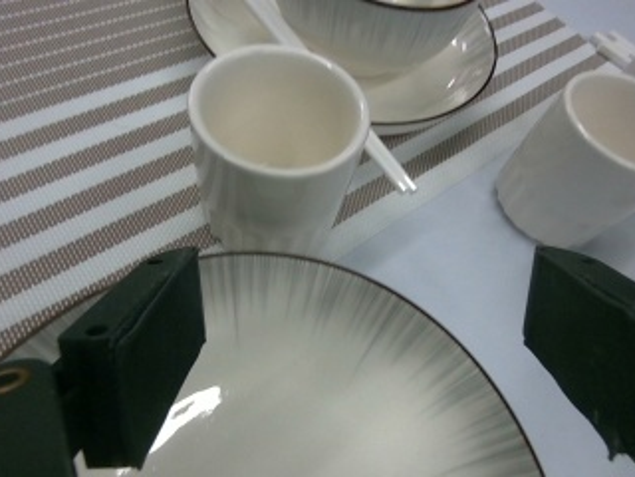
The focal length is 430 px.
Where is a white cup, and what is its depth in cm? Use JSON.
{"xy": [272, 140], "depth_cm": 19.4}
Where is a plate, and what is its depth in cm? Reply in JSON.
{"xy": [328, 396], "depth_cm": 16.4}
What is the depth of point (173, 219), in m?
0.199
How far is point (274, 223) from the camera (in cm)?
16.0
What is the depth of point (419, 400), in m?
0.159
